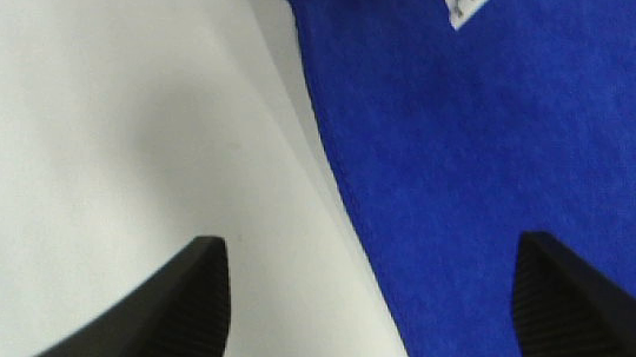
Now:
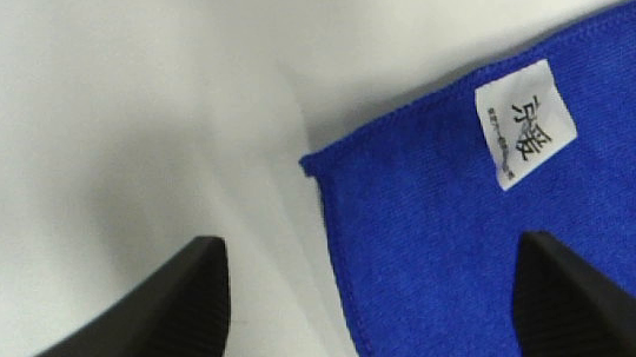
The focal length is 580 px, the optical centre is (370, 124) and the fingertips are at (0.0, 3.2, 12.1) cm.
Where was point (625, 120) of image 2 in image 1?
out of view
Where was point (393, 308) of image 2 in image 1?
[364, 138]
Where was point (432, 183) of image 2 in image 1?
[396, 29]
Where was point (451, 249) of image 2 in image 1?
[413, 89]
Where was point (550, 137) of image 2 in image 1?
out of view
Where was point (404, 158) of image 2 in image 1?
[370, 4]
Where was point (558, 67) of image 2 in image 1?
out of view
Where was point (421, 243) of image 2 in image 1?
[386, 83]
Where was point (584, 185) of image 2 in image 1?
[530, 35]
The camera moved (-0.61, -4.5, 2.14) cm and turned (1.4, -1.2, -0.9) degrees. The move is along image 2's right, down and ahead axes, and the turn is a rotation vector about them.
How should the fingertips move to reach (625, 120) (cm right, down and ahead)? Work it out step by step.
Same point in image 1: out of view, so can't triangulate
Depth by eye ≈ 18.6 cm
Right of the camera = (x − centre x) × depth / focal length = (625 − 370) × 18.6 / 580 = 8.2 cm
Down from the camera = (y − centre y) × depth / focal length = (120 − 124) × 18.6 / 580 = -0.1 cm
From the fingertips = (right, down, depth) − fingertips = (8.2, -0.1, 18.6) − (0.0, 3.2, 12.1) = (8.2, -3.3, 6.5) cm
Would closing now pinch that exact spot? no
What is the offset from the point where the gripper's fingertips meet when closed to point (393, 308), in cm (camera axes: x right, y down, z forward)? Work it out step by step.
Same point in image 1: (364, 138)
Lens distortion: small
Without the rotation = (364, 138) rotated by (-1.4, 1.2, 0.9) degrees = (376, 152)
Disparity in y = 152 − 308 = -156 px
Pixels from centre = 152 − 124 = 28 px
Depth = (focal length × move down − pixels from centre × move ahead) / disparity = (580 × (-4.5) − 28 × 2.14) / (-156) = (-2610 − 59.92) / (-156) = -2669.92 / (-156) = 17.1 cm
Right of the camera = (x − centre x) × depth / focal length = (393 − 370) × 17.1 / 580 = 0.7 cm
Down from the camera = (y − centre y) × depth / focal length = (308 − 124) × 17.1 / 580 = 5.4 cm
From the fingertips = (right, down, depth) − fingertips = (0.7, 5.4, 17.1) − (0.0, 3.2, 12.1) = (0.7, 2.2, 5.0) cm
Would closing now pinch that exact spot? no
